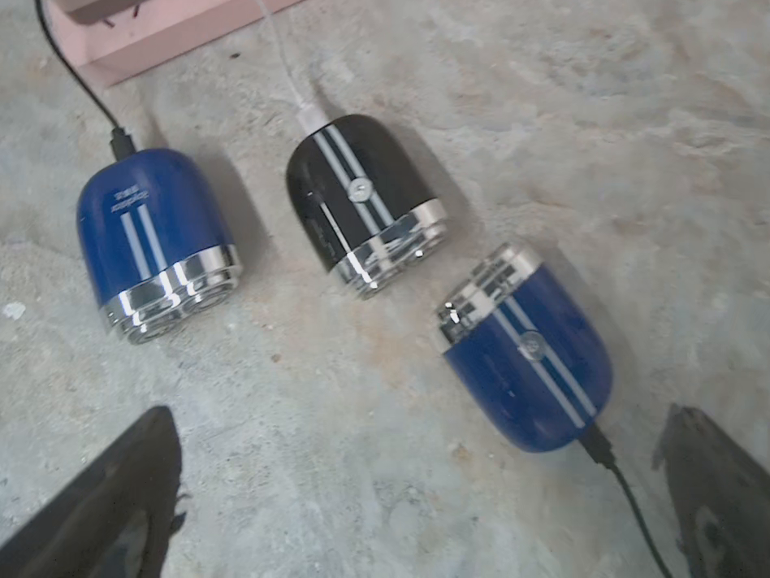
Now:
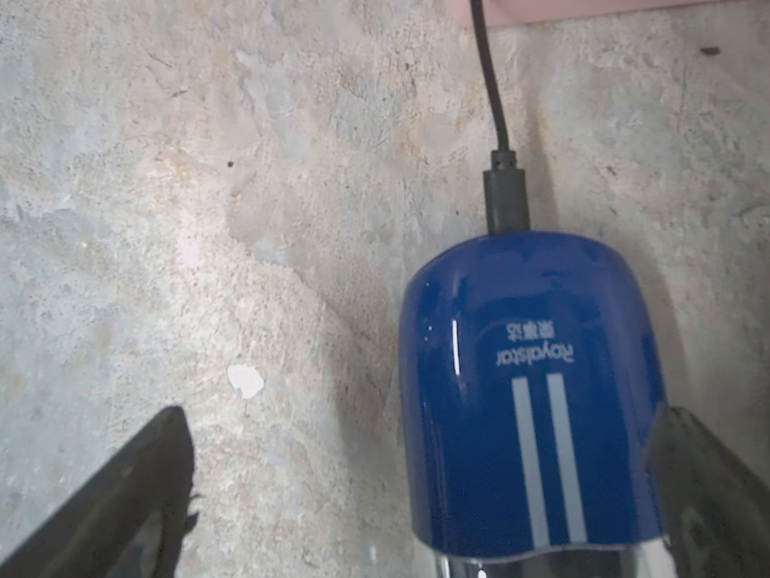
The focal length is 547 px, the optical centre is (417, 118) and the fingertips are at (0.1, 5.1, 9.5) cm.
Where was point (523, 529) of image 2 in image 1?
[136, 274]
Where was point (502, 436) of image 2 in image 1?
[120, 240]
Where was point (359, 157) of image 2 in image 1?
[59, 170]
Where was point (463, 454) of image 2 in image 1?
[102, 255]
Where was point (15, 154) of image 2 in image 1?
out of view
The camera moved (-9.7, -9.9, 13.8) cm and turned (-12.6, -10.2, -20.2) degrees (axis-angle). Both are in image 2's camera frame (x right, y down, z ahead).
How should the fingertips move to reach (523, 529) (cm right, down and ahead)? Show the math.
In image 1: (136, 274)
Lens distortion: small
Without the rotation = (136, 274) rotated by (12.6, 10.2, 20.2) degrees = (240, 65)
Disparity in y = 65 − 529 = -464 px
Pixels from centre = 65 − 118 = -53 px
Depth = (focal length × move down − pixels from centre × move ahead) / disparity = (547 × (-9.9) − (-53) × 13.8) / (-464) = (-5415.3 − (-731.4)) / (-464) = -4683.9 / (-464) = 10.1 cm
Right of the camera ≈ 2.0 cm
Down from the camera ≈ 7.0 cm
From the fingertips = (right, down, depth) − fingertips = (2.0, 7.0, 10.1) − (0.1, 5.1, 9.5) = (1.9, 1.9, 0.6) cm
Between the fingers? no
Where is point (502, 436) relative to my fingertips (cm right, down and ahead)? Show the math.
In image 1: (120, 240)
Lens distortion: small
Without the rotation = (120, 240) rotated by (12.6, 10.2, 20.2) degrees = (234, 31)
Disparity in y = 31 − 436 = -405 px
Pixels from centre = 31 − 118 = -87 px
Depth = (focal length × move down − pixels from centre × move ahead) / disparity = (547 × (-9.9) − (-87) × 13.8) / (-405) = (-5415.3 − (-1200.6)) / (-405) = -4214.7 / (-405) = 10.4 cm
Right of the camera ≈ 1.6 cm
Down from the camera ≈ 5.6 cm
From the fingertips = (right, down, depth) − fingertips = (1.6, 5.6, 10.4) − (0.1, 5.1, 9.5) = (1.5, 0.5, 0.9) cm
Between the fingers? maybe
